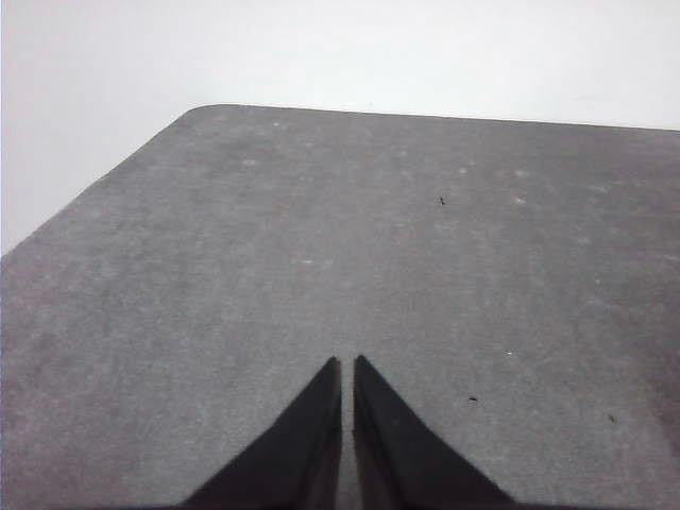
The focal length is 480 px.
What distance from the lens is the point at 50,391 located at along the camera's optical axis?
10.35 inches

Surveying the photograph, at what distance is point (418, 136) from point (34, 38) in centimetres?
55.8

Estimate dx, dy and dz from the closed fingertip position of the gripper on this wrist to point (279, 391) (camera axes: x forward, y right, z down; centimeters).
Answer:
(14.5, -3.9, 4.6)

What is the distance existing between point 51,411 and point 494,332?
0.260 metres

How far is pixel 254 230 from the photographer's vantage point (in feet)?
1.369

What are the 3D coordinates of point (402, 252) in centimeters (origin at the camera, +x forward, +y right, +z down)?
(39.4, 4.4, -0.3)

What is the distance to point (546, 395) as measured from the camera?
27.2cm

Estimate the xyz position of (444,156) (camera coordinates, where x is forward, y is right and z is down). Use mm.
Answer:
(581, 116, -119)

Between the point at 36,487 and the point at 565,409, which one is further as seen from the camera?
the point at 565,409

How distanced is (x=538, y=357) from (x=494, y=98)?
49.7cm

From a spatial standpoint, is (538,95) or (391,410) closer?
(391,410)

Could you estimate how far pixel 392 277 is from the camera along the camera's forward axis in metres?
0.363

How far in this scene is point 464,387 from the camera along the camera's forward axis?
274 millimetres

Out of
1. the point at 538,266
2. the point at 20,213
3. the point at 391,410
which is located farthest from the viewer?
the point at 20,213

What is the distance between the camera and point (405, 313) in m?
0.328

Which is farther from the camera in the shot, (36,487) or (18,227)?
(18,227)

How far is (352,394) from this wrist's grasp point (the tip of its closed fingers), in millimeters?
152

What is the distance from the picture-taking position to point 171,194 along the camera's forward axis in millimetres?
469

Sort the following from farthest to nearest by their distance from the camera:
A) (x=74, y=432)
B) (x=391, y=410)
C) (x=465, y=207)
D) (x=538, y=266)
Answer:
(x=465, y=207), (x=538, y=266), (x=74, y=432), (x=391, y=410)

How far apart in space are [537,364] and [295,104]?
1.792 feet

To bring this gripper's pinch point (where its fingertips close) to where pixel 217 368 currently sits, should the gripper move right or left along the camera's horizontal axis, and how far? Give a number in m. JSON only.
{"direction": "left", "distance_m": 0.077}

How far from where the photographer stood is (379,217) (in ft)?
1.462

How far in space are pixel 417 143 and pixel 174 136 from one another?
1.006ft

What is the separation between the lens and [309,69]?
686 mm

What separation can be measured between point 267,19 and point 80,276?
460 millimetres

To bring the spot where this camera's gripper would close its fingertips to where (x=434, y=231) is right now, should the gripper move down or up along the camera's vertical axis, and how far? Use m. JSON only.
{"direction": "up", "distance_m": 0.051}

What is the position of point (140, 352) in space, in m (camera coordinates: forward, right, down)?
(0.290, -0.124, 0.058)
